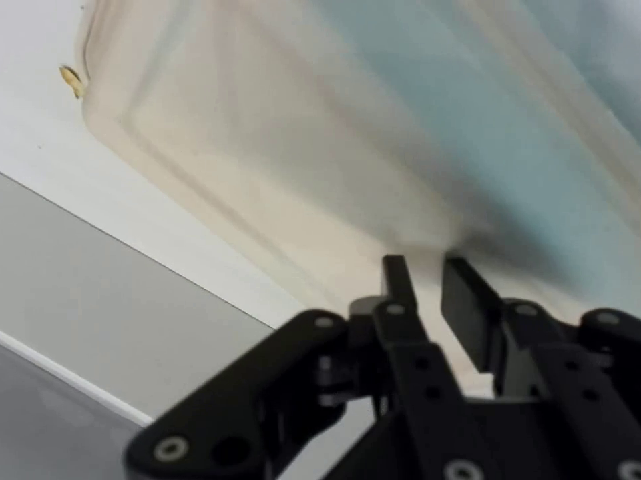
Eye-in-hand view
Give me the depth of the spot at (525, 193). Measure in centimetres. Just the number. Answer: 15.3
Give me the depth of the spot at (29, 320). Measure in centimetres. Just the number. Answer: 33.7
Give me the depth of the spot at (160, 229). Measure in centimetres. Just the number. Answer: 35.7
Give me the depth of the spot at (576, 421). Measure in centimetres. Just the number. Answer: 7.8
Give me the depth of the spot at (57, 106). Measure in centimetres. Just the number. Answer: 31.0
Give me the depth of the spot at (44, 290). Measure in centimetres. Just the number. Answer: 35.2
